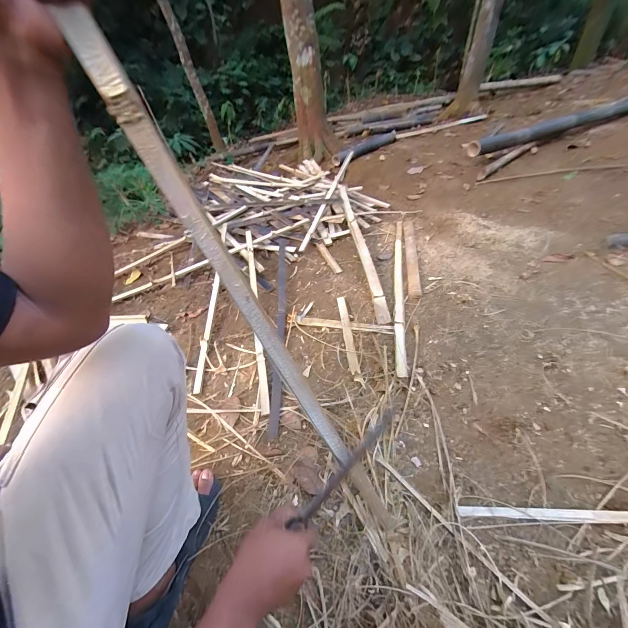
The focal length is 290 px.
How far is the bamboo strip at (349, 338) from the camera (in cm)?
91.2
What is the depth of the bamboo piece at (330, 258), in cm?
124.4
